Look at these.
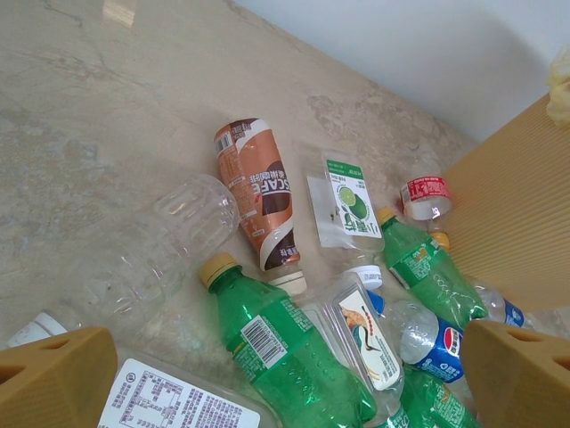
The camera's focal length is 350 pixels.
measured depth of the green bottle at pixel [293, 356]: 22.7 cm
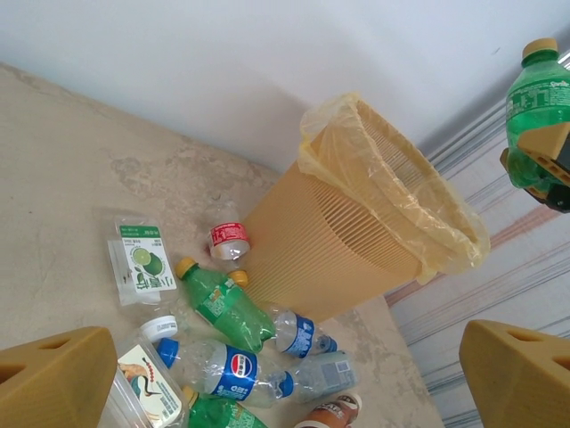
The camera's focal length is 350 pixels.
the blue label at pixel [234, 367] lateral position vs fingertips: left: 5.7 cm
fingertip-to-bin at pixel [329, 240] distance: 36.0 cm
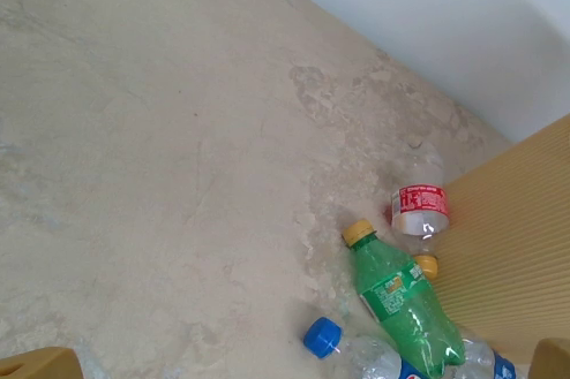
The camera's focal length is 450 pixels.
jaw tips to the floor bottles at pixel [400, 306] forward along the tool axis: 25.7 cm
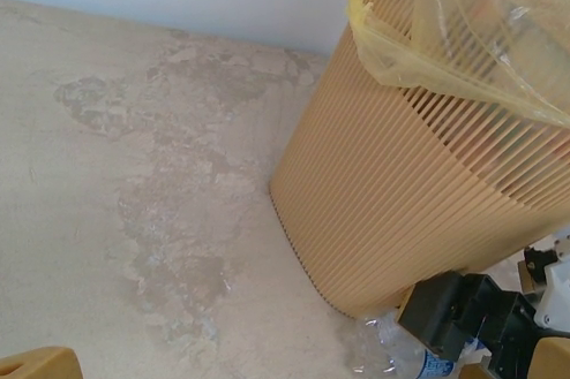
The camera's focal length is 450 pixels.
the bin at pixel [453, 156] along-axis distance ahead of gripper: 19.0 cm
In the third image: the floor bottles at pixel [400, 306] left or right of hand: right
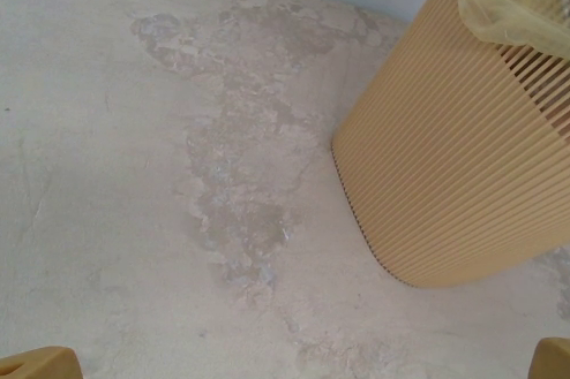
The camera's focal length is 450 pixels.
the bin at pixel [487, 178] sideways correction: right: 12.6 cm
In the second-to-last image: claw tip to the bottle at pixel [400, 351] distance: 33.6 cm
